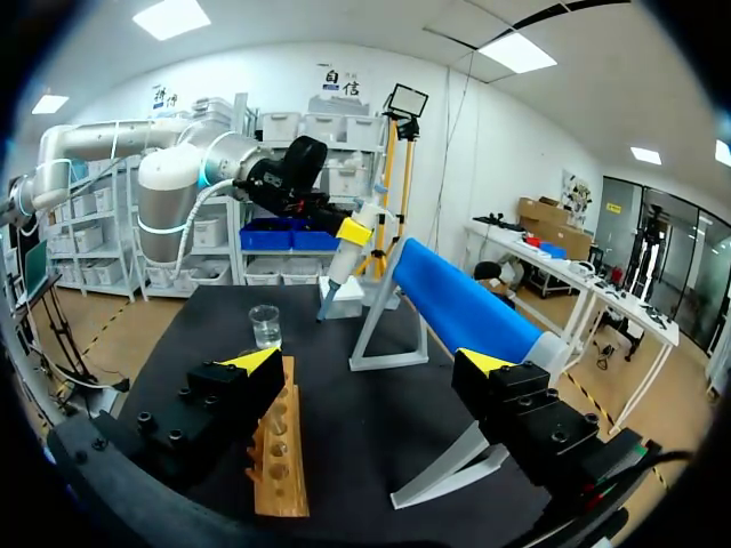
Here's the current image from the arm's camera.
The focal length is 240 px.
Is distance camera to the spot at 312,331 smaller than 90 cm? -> yes
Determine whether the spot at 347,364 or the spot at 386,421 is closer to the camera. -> the spot at 386,421
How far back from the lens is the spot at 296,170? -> 28.1 cm
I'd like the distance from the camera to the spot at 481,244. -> 282.0 cm
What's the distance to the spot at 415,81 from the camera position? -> 199.4 cm
